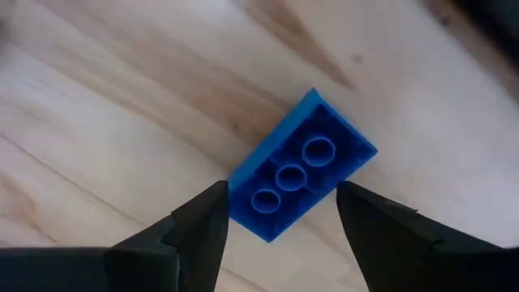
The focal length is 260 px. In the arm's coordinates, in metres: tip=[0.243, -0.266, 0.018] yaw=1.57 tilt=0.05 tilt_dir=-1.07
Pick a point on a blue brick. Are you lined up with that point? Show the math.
Blue brick: pixel (304, 162)
Spot straight below the gripper: (288, 191)
Gap right in the image ≈ 0.006 m
Gap up in the image ≈ 0.012 m
Image right, in the arm's axes = (cos(yaw), sin(yaw)) = (cos(1.57), sin(1.57)) = (0.001, 1.000)
Image up, in the arm's axes = (-sin(yaw), cos(yaw)) = (-1.000, 0.001)
Move = gap right · image right + gap up · image up = 0.006 · (0.001, 1.000) + 0.012 · (-1.000, 0.001) = (-0.012, 0.006) m
New position = tip + move = (0.243, -0.266) + (-0.012, 0.006) = (0.231, -0.260) m
Length of the move = √((-0.012)² + 0.006²) = 0.013 m
Lined up (within 0.02 m)? 0.013 < 0.02, so yes
